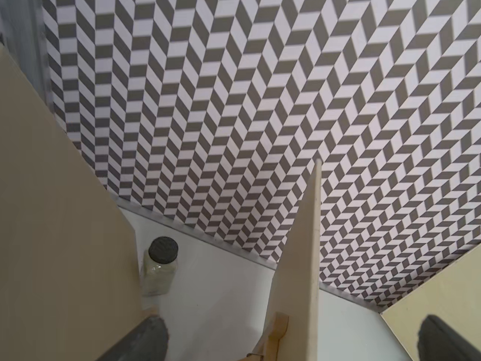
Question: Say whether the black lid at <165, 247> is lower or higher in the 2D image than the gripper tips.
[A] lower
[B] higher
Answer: [B]

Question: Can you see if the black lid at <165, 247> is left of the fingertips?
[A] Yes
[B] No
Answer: [A]

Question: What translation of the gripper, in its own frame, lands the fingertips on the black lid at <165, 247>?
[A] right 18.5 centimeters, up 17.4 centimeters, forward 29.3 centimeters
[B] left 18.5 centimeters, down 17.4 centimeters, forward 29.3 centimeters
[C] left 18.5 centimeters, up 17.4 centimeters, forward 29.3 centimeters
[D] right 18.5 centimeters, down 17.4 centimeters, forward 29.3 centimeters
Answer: [B]

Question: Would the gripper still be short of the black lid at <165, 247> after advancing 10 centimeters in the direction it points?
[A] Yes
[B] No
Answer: [A]

